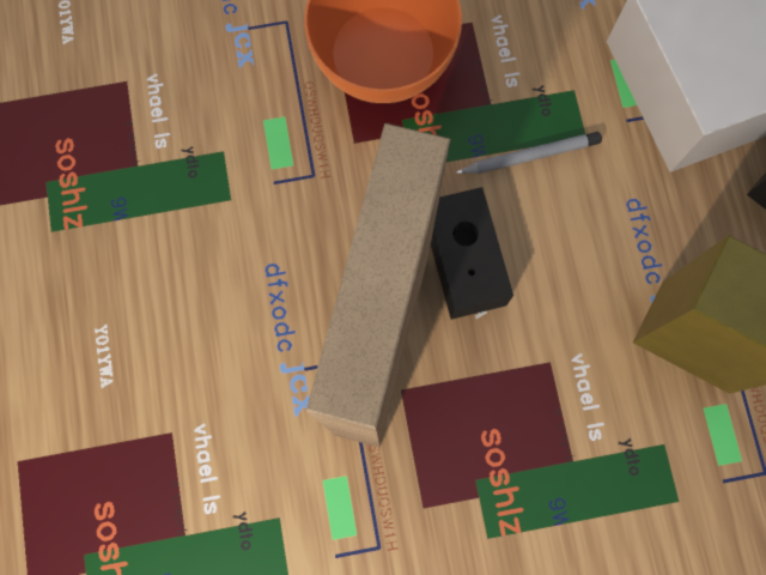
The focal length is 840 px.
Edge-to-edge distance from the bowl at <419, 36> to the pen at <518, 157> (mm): 53
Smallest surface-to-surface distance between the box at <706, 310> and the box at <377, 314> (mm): 130
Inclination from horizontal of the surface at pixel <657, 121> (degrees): 90
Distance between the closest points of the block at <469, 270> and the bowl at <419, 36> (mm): 64
